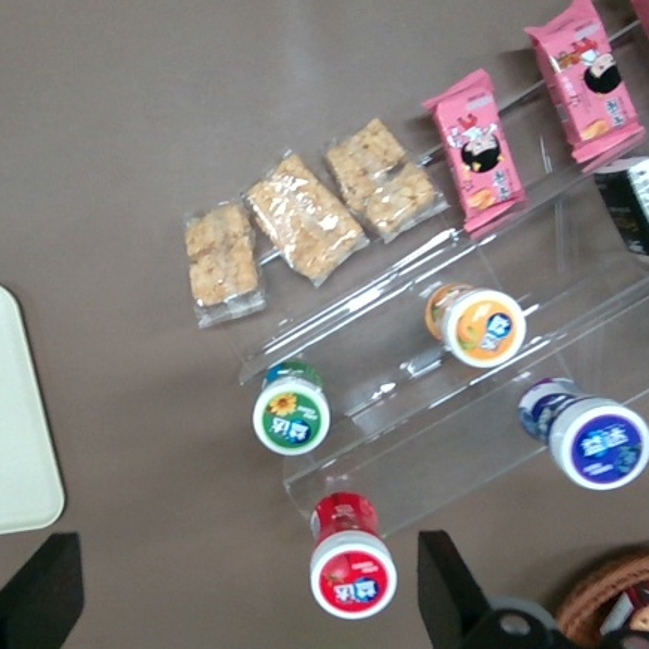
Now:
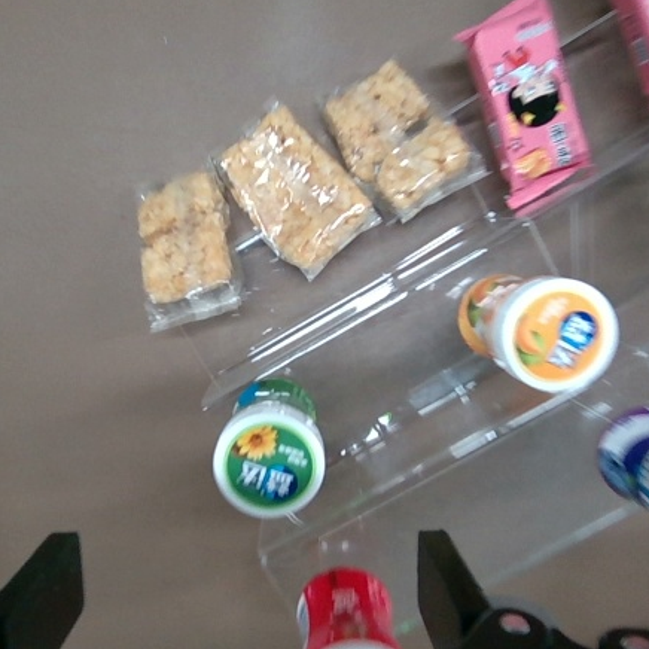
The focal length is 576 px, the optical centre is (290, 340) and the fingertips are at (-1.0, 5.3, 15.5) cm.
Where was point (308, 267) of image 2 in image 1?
[316, 277]
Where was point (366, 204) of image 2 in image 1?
[358, 230]
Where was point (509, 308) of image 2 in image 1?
[452, 312]
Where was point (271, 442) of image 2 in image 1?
[292, 404]
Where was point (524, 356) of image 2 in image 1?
[463, 344]
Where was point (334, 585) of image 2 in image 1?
[336, 502]
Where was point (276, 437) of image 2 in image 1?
[296, 400]
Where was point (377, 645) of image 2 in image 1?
[365, 534]
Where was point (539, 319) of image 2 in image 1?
[472, 318]
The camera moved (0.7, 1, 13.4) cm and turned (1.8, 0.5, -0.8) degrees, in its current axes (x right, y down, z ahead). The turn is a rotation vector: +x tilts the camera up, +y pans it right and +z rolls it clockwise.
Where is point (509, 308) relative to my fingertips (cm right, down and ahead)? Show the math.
Same point in image 1: (452, 312)
Lens distortion: small
With the camera's turn undone = (452, 312) rotated by (-1.8, -0.5, 0.8) degrees = (447, 332)
Disparity in x = 447 − 509 = -62 px
Pixels from centre = 447 − 290 = 157 px
Depth = (focal length × move right − pixels from centre × move ahead) / disparity = (576 × 0.7 − 157 × 13.4) / (-62) = (403.2 − 2103.8) / (-62) = -1700.6 / (-62) = 27.4 cm
Right of the camera = (x − centre x) × depth / focal length = (509 − 290) × 27.4 / 576 = 10.4 cm
Down from the camera = (y − centre y) × depth / focal length = (308 − 340) × 27.4 / 576 = -1.5 cm
Offset = (right, down, depth) − fingertips = (10.4, -1.5, 27.4) − (-1.0, 5.3, 15.5) = (11.4, -6.8, 11.9) cm
Between the fingers? no
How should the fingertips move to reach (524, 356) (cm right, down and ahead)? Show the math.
Same point in image 1: (463, 344)
Lens distortion: small
With the camera's turn undone = (463, 344) rotated by (-1.8, -0.5, 0.8) degrees = (457, 364)
Disparity in x = 457 − 524 = -67 px
Pixels from centre = 457 − 290 = 167 px
Depth = (focal length × move right − pixels from centre × move ahead) / disparity = (576 × 0.7 − 167 × 13.4) / (-67) = (403.2 − 2237.8) / (-67) = -1834.6 / (-67) = 27.4 cm
Right of the camera = (x − centre x) × depth / focal length = (524 − 290) × 27.4 / 576 = 11.1 cm
Down from the camera = (y − centre y) × depth / focal length = (356 − 340) × 27.4 / 576 = 0.8 cm
Offset = (right, down, depth) − fingertips = (11.1, 0.8, 27.4) − (-1.0, 5.3, 15.5) = (12.1, -4.5, 11.9) cm
Between the fingers? no
